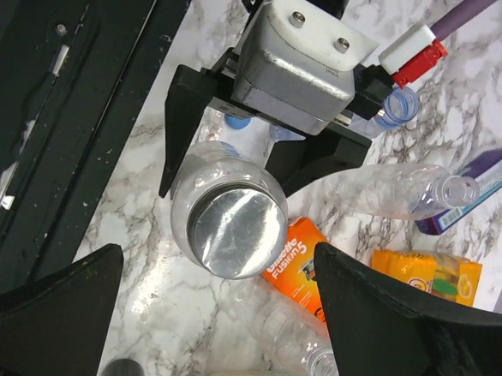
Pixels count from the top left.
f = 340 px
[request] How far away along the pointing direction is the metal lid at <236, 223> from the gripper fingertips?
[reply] 2.6 cm
